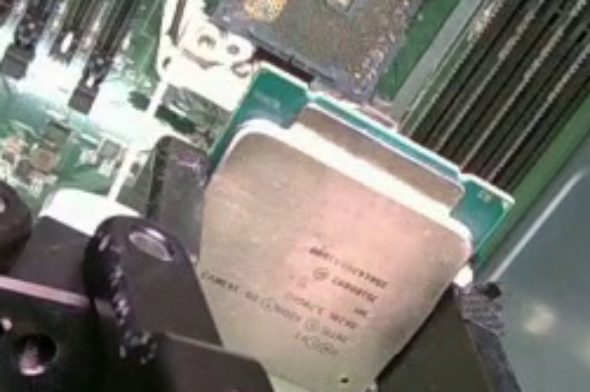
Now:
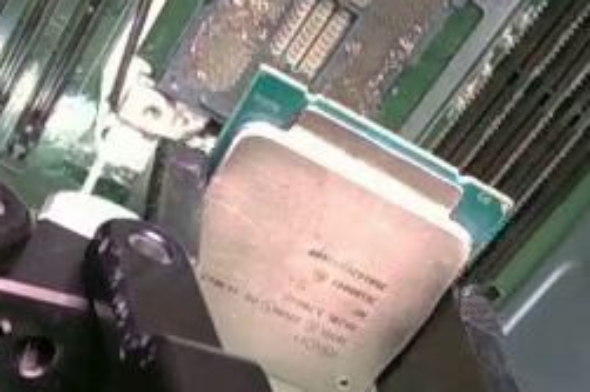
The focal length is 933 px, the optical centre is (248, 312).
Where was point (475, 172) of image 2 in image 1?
[495, 89]
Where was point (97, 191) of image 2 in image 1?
[159, 118]
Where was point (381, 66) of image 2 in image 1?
out of view
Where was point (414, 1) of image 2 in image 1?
out of view
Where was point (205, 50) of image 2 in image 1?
out of view
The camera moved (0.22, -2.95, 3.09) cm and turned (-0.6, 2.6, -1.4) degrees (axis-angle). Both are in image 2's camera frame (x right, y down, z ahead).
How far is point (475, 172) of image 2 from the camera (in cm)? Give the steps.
Same point in image 1: (495, 89)
Lens distortion: small
Corrected for the turn = (495, 89) rotated by (0.6, -2.6, 1.4) degrees = (456, 87)
Disparity in y = 87 - 172 = -85 px
Pixels from centre = 87 - 312 = -225 px
Depth = (focal length · move down - pixels from centre · move ahead) / disparity = (933 · (-2.95) - (-225) · 3.09) / (-85) = (-2752.35 - (-695.25)) / (-85) = -2057.1 / (-85) = 24.2 cm
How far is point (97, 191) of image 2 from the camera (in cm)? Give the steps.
Same point in image 1: (159, 118)
Lens distortion: small
Corrected for the turn = (159, 118) rotated by (0.6, -2.6, 1.4) degrees = (121, 104)
Disparity in y = 104 - 191 = -87 px
Pixels from centre = 104 - 312 = -208 px
Depth = (focal length · move down - pixels from centre · move ahead) / disparity = (933 · (-2.95) - (-208) · 3.09) / (-87) = (-2752.35 - (-642.72)) / (-87) = -2109.63 / (-87) = 24.2 cm
